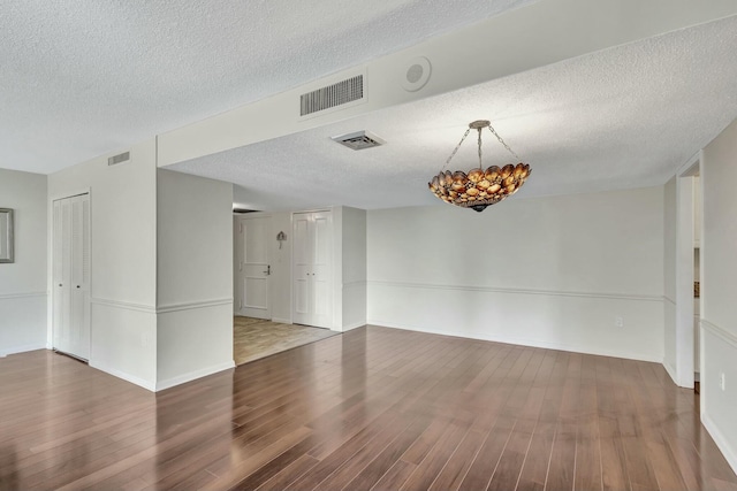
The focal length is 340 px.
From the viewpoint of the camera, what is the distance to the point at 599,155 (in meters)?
3.01

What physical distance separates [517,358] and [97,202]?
5.53 m

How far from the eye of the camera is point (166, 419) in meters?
2.80

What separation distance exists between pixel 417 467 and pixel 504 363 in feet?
8.14

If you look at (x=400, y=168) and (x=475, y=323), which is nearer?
(x=400, y=168)

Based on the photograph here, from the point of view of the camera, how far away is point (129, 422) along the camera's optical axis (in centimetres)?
274

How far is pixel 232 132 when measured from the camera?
2688mm

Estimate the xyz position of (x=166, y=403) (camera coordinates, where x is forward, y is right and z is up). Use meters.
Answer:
(3.10, -1.83, -1.43)

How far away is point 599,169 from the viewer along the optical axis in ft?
11.4

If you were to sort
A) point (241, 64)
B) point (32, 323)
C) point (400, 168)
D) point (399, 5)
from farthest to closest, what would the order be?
1. point (32, 323)
2. point (400, 168)
3. point (241, 64)
4. point (399, 5)

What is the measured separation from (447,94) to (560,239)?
154 inches

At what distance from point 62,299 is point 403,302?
505 cm

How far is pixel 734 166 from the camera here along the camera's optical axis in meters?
2.21

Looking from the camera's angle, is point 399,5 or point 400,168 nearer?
point 399,5

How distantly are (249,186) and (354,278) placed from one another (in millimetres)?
2743

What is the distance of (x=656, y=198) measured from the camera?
434 cm

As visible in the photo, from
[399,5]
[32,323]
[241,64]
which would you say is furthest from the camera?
[32,323]

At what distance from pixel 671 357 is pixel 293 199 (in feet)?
17.2

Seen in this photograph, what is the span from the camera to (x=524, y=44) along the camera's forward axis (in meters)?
1.57

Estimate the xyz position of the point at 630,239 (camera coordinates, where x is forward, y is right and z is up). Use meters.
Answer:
(4.47, 3.42, 0.08)

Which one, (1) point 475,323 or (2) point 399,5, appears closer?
(2) point 399,5

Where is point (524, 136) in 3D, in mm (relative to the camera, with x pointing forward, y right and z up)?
(2525, 1149, 806)

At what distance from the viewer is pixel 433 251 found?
595 cm
